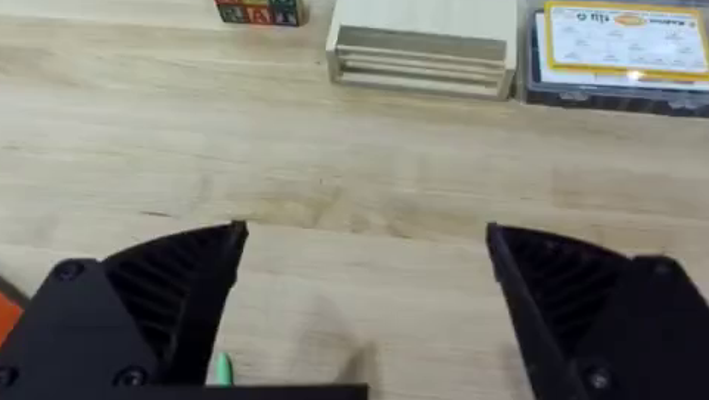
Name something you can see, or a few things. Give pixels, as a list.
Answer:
- clear plastic box (628, 53)

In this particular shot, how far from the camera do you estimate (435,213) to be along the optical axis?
501 millimetres

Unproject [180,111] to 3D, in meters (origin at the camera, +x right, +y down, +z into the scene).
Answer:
(-0.182, -0.093, 0.564)

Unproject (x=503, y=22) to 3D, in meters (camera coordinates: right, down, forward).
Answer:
(0.149, -0.177, 0.532)

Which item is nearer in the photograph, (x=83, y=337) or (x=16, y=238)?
(x=83, y=337)

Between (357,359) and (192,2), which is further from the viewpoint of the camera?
(192,2)

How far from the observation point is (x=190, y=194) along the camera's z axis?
0.52 m

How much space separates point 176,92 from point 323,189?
0.20 m

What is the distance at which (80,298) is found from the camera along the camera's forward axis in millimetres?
132

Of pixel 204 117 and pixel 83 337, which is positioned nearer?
pixel 83 337

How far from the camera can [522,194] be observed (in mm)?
507

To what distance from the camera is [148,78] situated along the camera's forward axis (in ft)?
1.92

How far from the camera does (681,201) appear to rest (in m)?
0.50

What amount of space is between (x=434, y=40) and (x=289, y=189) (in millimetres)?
206

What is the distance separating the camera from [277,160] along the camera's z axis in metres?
0.53

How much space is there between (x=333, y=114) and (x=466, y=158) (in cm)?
14.2

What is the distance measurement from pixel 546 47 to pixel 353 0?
7.97 inches

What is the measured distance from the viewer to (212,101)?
1.865ft
